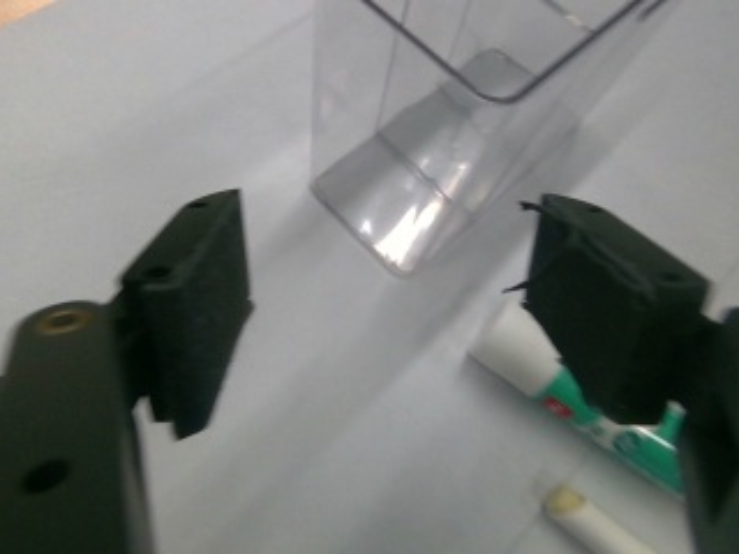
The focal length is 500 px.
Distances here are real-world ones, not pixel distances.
How far are the spot at 266,305 and the spot at 206,148 from each other? Roughly is fine. Tell me briefly.
=> approx 75 millimeters
Next, the distance between the spot at 728,109 and the spot at 594,68. Roughly is fine. Tell me briefly.
=> The distance is about 163 millimeters.
Estimate, in the real 3D scene, the distance from the spot at 437,416 to the spot at 271,268. Roughly is fine. Tell me briefly.
=> approx 83 millimeters
What is the distance between the camera and the spot at 271,268? Roughly is fine. Tell me briefly.
=> Estimated at 193 millimeters.
